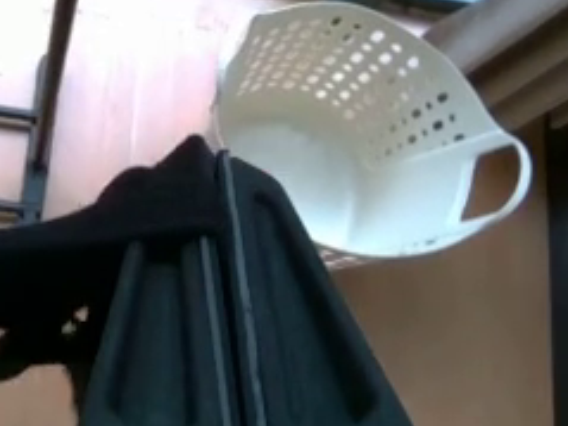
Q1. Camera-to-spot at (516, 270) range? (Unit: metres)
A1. 1.59 m

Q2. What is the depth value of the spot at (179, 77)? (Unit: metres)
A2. 1.42 m

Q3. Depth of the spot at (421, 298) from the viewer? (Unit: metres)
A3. 1.50 m

